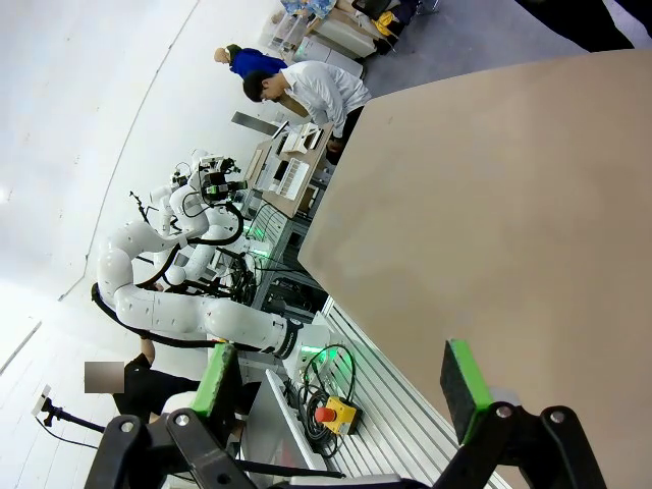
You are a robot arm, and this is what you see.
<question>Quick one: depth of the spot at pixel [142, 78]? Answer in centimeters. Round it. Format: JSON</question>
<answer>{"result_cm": 326}</answer>
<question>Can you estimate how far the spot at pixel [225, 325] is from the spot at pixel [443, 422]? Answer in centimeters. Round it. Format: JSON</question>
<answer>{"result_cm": 61}</answer>
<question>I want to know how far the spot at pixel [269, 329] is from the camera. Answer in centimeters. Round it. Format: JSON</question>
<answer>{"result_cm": 104}</answer>
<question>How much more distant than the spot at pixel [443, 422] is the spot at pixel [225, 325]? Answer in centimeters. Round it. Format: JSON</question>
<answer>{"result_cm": 33}</answer>
